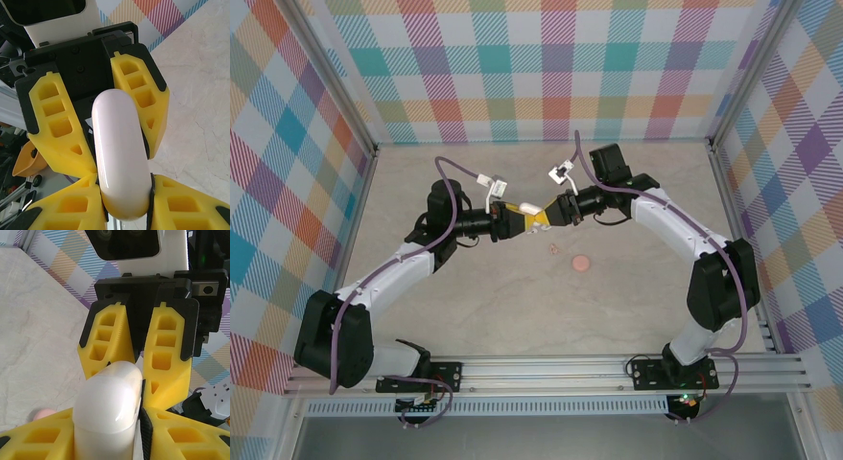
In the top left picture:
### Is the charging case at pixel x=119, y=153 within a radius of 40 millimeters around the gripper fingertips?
yes

